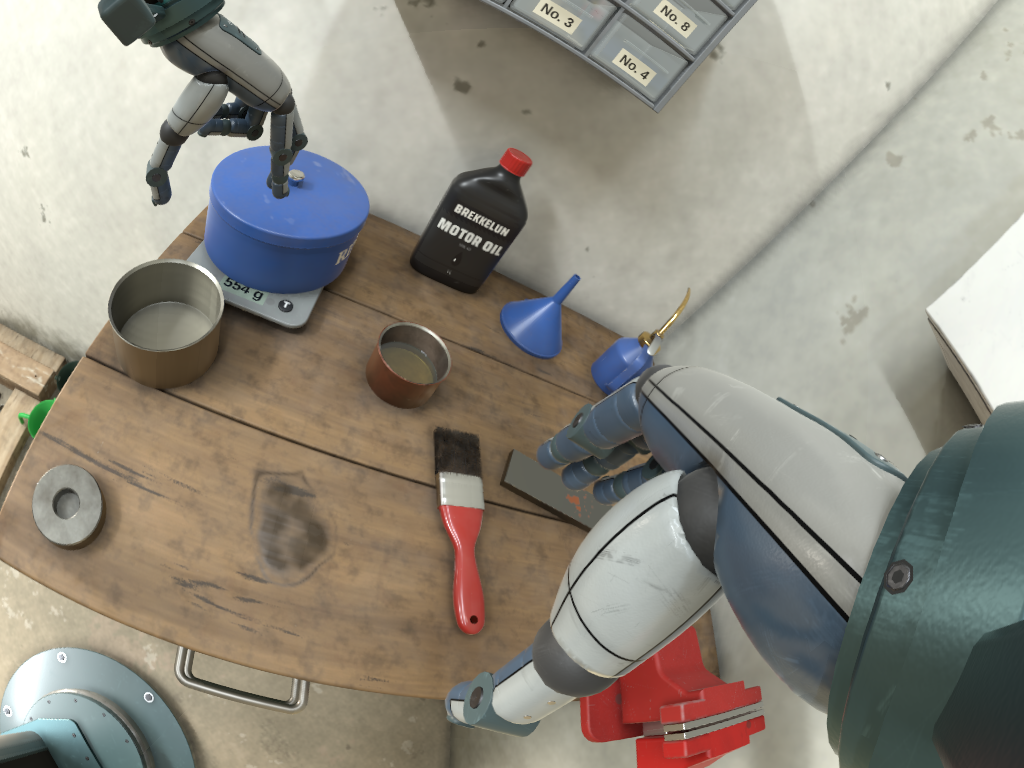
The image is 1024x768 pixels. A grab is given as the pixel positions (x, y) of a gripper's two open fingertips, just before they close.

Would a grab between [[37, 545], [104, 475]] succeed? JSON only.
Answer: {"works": true}

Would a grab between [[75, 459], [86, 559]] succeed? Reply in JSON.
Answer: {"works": true}

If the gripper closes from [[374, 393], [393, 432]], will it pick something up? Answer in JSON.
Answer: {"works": false, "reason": "finger_hits_object"}

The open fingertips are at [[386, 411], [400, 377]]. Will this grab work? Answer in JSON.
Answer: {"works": true}

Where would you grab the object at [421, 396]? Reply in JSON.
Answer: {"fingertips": [[361, 365], [431, 406]]}

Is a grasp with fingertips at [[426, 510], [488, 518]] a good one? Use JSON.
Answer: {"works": true}

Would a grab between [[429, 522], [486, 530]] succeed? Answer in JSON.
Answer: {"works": true}

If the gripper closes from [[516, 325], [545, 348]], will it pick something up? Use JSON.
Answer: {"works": false, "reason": "slips"}

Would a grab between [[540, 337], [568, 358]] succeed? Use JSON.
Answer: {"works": false, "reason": "finger_hits_object"}

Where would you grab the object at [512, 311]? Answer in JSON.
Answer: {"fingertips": [[549, 281], [578, 304]]}

